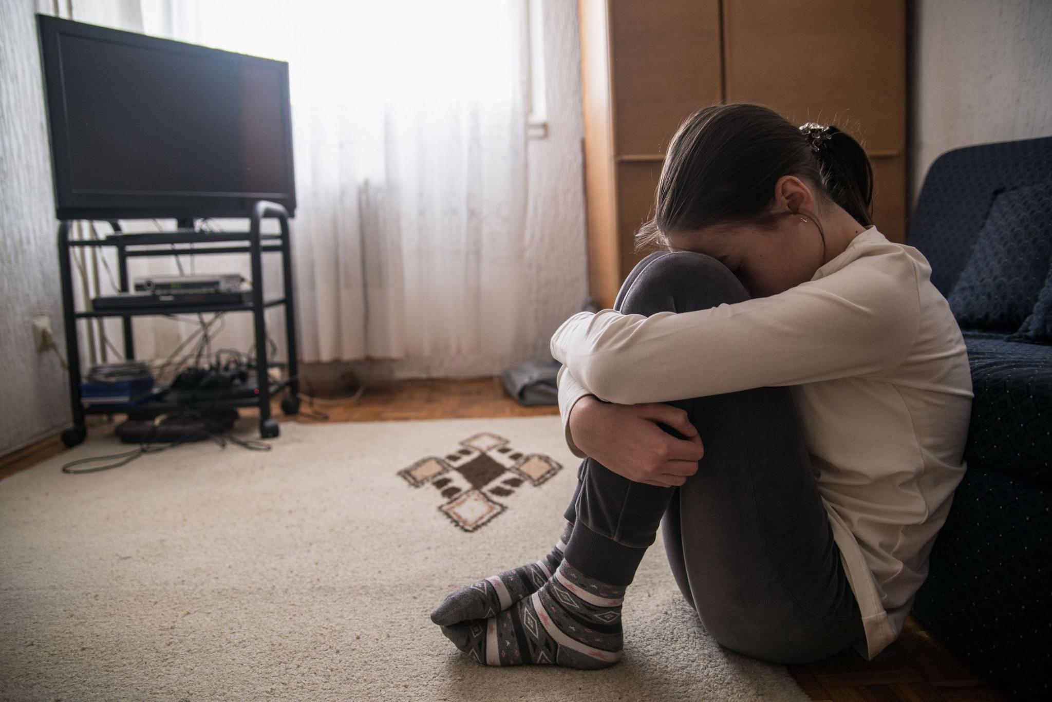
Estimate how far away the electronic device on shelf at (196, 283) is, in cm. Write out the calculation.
Edge pixels: (133, 286), (245, 282)
True size ≈ 33.8 cm
Size in pixels = √((245 − 133)² + (286 − 282)²) = 112 px
Focal length ≈ 680 px
Distance = focal length × true size ÷ size in pixels = 680 × 33.8 ÷ 112 = 205.2 cm
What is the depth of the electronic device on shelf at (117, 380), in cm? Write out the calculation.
Edge pixels: (80, 385), (154, 380)
True size ≈ 21.7 cm
Size in pixels = √((154 − 80)² + (385 − 380)²) = 74 px
Distance = focal length × true size ÷ size in pixels = 680 × 21.7 ÷ 74 = 199.4 cm
